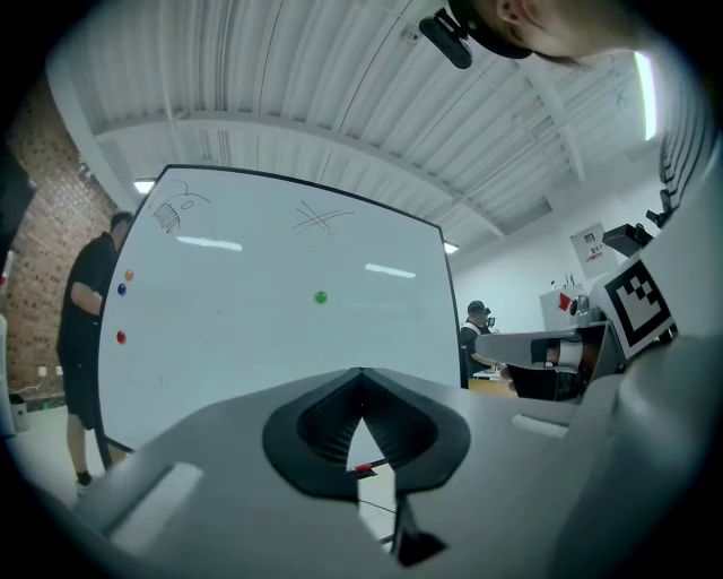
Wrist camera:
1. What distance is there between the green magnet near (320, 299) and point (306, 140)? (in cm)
169.5
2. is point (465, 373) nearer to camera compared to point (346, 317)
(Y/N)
N
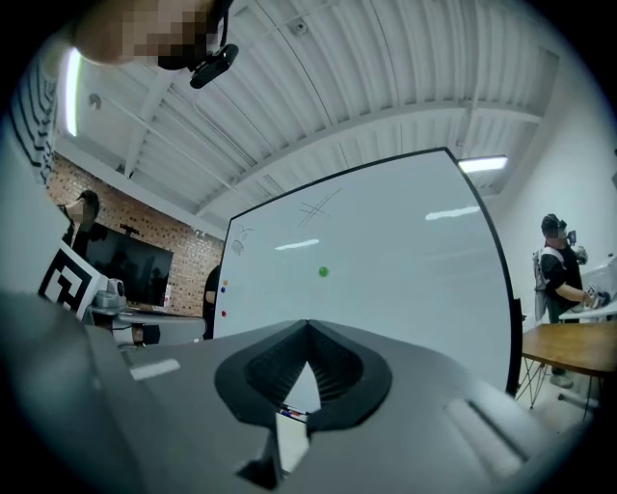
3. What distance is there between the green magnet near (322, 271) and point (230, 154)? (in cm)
201.3
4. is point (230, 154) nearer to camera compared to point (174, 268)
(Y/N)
Y
